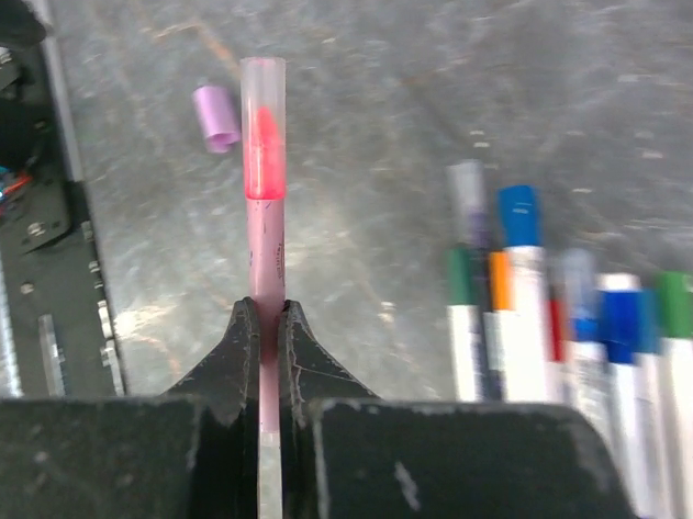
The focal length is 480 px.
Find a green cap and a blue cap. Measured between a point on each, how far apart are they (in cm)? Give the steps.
Green cap: at (675, 299), depth: about 21.2 cm
Blue cap: at (517, 195), depth: about 23.4 cm
Offset across the image: about 7.8 cm
Depth offset = 23.4 - 21.2 = 2.2 cm
Distance = sqrt(offset across the image^2 + depth offset^2) = sqrt(7.8^2 + 2.2^2) = 8.1 cm
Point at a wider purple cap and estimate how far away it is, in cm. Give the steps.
Pixel: (216, 115)
Edges: (208, 86), (227, 151)
Size in the image = sqrt((227 - 208)^2 + (151 - 86)^2) = 68 px
Physical size: about 4.6 cm
Depth = focal length * physical size / size in the image = 480 * 4.6 / 68 = 32.5 cm
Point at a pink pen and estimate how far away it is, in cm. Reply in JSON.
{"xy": [261, 69], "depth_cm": 12.9}
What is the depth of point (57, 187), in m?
0.40
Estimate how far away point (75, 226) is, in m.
0.40
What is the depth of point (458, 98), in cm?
27.0
